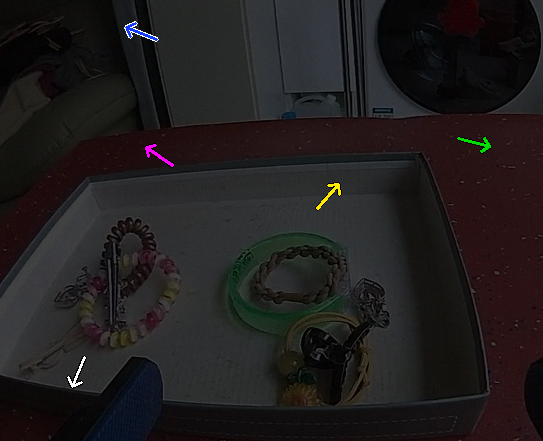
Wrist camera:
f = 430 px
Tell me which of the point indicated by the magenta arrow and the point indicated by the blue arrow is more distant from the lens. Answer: point indicated by the blue arrow
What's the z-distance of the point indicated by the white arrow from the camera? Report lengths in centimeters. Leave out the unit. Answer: 21.8
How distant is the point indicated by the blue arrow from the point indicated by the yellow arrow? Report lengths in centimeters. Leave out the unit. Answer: 98.7
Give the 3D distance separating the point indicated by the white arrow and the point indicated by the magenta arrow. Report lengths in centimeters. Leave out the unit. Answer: 33.1
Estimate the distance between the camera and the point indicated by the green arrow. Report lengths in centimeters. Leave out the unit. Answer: 37.7
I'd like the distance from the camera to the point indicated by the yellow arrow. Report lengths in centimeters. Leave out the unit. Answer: 33.1
